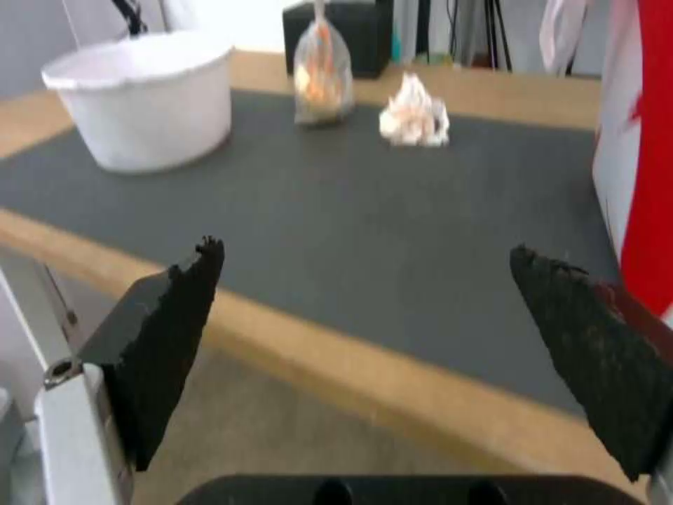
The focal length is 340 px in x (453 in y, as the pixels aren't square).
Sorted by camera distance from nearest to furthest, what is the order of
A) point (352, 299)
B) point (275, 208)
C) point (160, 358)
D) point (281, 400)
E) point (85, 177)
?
point (160, 358)
point (352, 299)
point (275, 208)
point (85, 177)
point (281, 400)

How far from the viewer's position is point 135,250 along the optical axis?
13.07 inches

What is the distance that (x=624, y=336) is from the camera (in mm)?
77

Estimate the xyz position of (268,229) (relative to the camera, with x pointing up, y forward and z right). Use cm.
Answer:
(1.7, 34.8, -7.1)

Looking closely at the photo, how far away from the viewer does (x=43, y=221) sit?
370 mm

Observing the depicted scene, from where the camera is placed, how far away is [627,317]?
0.08 metres

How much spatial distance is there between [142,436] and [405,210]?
0.31 meters

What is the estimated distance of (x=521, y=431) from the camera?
0.657ft

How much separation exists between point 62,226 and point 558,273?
446 mm

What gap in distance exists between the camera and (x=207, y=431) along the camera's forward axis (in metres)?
1.01

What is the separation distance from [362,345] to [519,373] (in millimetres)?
105

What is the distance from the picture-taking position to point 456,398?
0.707 feet

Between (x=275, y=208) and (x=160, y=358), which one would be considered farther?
(x=275, y=208)

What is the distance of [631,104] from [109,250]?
0.43 meters

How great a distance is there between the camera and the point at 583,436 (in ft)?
0.64

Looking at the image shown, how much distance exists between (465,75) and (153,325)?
27.80 inches

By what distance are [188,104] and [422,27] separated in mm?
1239

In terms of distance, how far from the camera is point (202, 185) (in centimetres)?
41.3

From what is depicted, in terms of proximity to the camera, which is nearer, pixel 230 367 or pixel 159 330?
pixel 159 330

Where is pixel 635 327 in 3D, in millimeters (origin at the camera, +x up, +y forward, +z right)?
(-13, 77, 67)

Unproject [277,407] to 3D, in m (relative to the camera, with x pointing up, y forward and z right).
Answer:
(-0.356, 1.043, -0.185)

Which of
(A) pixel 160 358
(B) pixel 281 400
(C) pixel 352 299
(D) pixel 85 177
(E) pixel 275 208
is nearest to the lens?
(A) pixel 160 358
